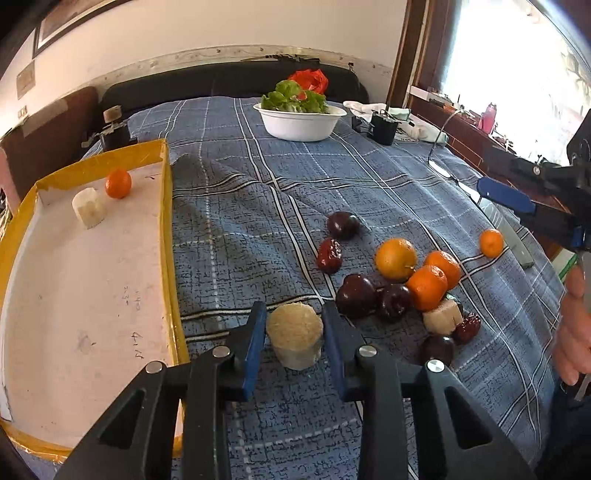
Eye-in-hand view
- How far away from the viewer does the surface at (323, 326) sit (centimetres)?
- 10.7 centimeters.
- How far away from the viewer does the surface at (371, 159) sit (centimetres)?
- 32.5 centimeters.
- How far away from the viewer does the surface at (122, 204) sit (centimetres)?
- 19.8 centimeters.
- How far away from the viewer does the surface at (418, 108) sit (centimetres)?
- 105.9 centimeters.
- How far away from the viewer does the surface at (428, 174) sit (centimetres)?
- 32.9 centimeters.
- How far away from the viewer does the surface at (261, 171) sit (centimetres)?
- 26.2 centimeters.
